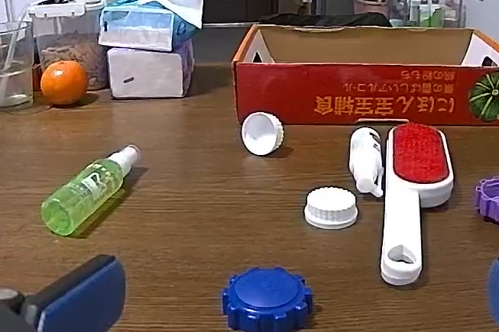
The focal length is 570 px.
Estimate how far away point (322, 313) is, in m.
0.34
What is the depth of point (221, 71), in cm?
87.6
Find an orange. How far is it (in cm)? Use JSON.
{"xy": [63, 84], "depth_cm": 69.9}
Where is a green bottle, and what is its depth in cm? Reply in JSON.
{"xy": [101, 181], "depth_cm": 45.4}
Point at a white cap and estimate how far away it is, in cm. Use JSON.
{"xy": [330, 208], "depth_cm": 44.0}
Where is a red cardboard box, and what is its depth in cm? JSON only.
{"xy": [292, 74], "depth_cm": 62.8}
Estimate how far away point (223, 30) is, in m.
4.96
